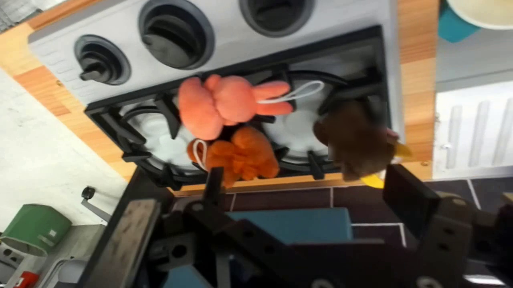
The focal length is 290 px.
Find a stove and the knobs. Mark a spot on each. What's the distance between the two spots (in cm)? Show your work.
Stove: pixel (226, 40), depth ≈ 21.5 cm
Knobs: pixel (172, 37), depth ≈ 20.4 cm
Gap across the image ≈ 3.6 cm
Depth gap = 21.5 - 20.4 = 1.1 cm
Total distance = sqrt(gap across the image^2 + depth gap^2) = sqrt(3.6^2 + 1.1^2) = 3.8 cm
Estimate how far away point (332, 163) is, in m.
0.284
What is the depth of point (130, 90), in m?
0.271
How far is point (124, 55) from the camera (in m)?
0.243
